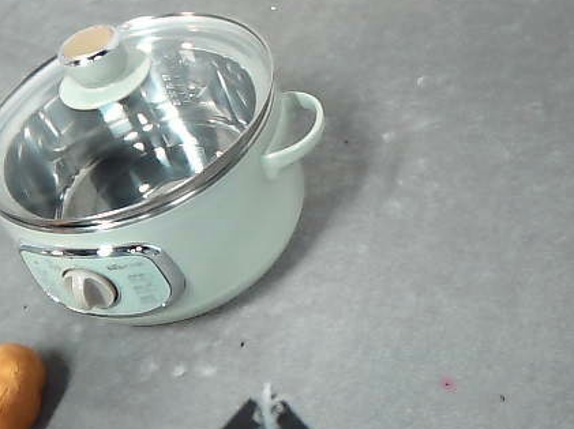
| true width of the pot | 235 mm |
